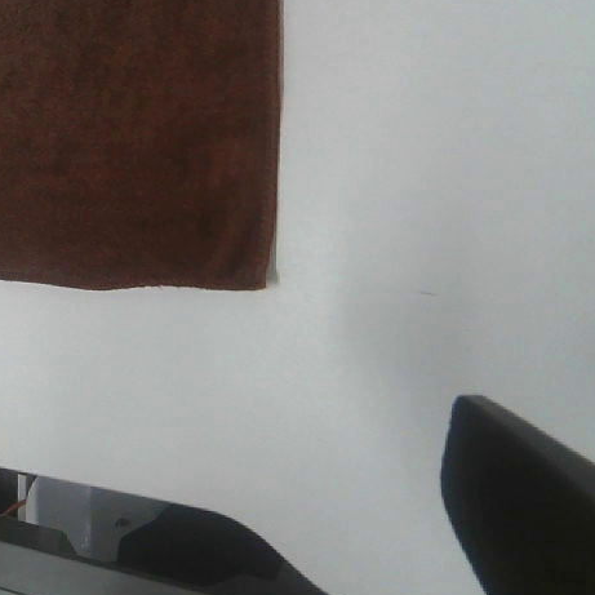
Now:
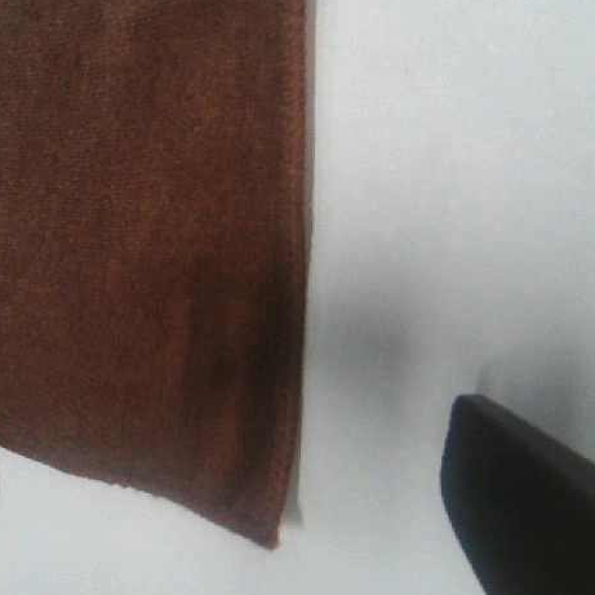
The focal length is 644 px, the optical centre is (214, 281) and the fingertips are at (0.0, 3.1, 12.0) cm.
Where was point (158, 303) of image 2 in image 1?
[181, 152]
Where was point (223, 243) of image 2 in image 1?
[227, 105]
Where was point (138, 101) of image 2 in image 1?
[171, 23]
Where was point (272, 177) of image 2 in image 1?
[259, 59]
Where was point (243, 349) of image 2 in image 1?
[240, 170]
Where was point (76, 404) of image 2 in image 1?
[115, 238]
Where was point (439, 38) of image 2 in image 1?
out of view
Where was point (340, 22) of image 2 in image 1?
out of view
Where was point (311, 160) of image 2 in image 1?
[282, 49]
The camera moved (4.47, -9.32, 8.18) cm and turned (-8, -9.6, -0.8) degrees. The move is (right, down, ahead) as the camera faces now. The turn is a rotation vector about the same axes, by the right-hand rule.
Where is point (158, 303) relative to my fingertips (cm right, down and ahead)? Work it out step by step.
In image 1: (181, 152)
Lens distortion: small
Without the rotation = (181, 152) rotated by (8, 9.6, 0.8) degrees = (293, 54)
Disparity in y = 54 - 303 = -249 px
Pixels from centre = 54 - 281 = -227 px
Depth = (focal length · move down - pixels from centre · move ahead) / disparity = (644 · (-9.32) - (-227) · 8.18) / (-249) = (-6002.08 - (-1856.86)) / (-249) = -4145.22 / (-249) = 16.6 cm
Right of the camera = (x - centre x) · depth / focal length = (158 - 214) · 16.6 / 644 = -1.4 cm
Down from the camera = (y - centre y) · depth / focal length = (303 - 281) · 16.6 / 644 = 0.6 cm
Offset = (right, down, depth) - fingertips = (-1.4, 0.6, 16.6) - (0.0, 3.1, 12.0) = (-1.4, -2.5, 4.6) cm
If I closed now, would that point be between the fingertips? no
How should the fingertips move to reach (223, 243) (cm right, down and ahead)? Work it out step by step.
In image 1: (227, 105)
Lens distortion: small
Without the rotation = (227, 105) rotated by (8, 9.6, 0.8) degrees = (343, 0)
Disparity in y = 0 - 243 = -243 px
Pixels from centre = 0 - 281 = -281 px
Depth = (focal length · move down - pixels from centre · move ahead) / disparity = (644 · (-9.32) - (-281) · 8.18) / (-243) = (-6002.08 - (-2298.58)) / (-243) = -3703.5 / (-243) = 15.2 cm
Right of the camera = (x - centre x) · depth / focal length = (223 - 214) · 15.2 / 644 = 0.2 cm
Down from the camera = (y - centre y) · depth / focal length = (243 - 281) · 15.2 / 644 = -0.9 cm
Offset = (right, down, depth) - fingertips = (0.2, -0.9, 15.2) - (0.0, 3.1, 12.0) = (0.2, -4.0, 3.2) cm
If I closed now, would that point be between the fingertips? no
